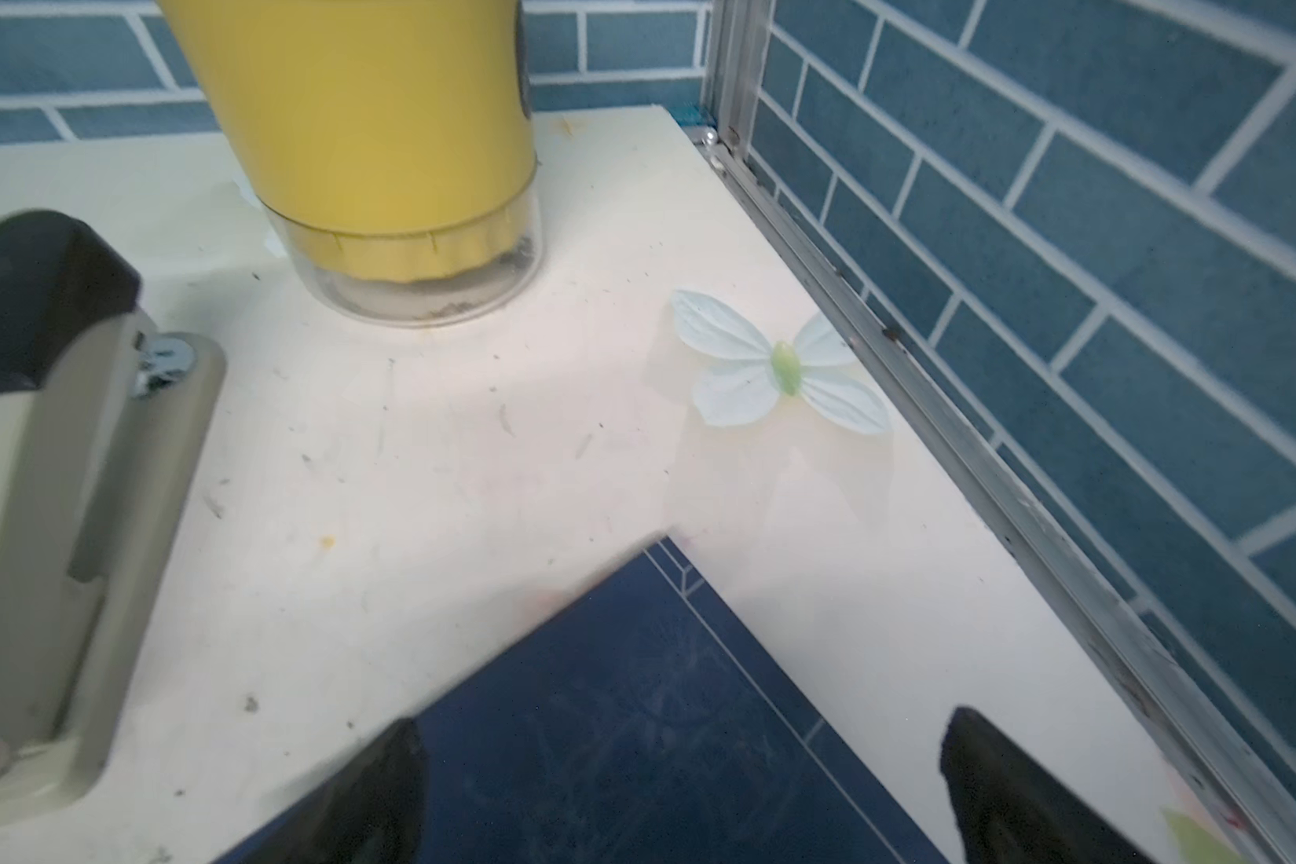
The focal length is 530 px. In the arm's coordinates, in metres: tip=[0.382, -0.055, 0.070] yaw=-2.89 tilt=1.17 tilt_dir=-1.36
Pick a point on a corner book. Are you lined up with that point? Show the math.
Corner book: pixel (642, 718)
Where the gripper would land if lowered vertically: (651, 779)
Error right in the picture ~ -0.002 m
Error up in the picture ~ 0.013 m
Picture right, in the arm's axes = (cos(yaw), sin(yaw)) = (cos(-2.89), sin(-2.89)) = (-0.969, -0.249)
Picture up, in the arm's axes = (-sin(yaw), cos(yaw)) = (0.249, -0.969)
Move = error right * picture right + error up * picture up = -0.002 * (-0.969, -0.249) + 0.013 * (0.249, -0.969) = (0.005, -0.012) m
New position = tip + move = (0.382, -0.055) + (0.005, -0.012) = (0.387, -0.067) m
Distance to move = sqrt(0.005**2 + (-0.012)**2) = 0.013 m
Lined up (within 0.02 m)? 0.013 < 0.02, so yes
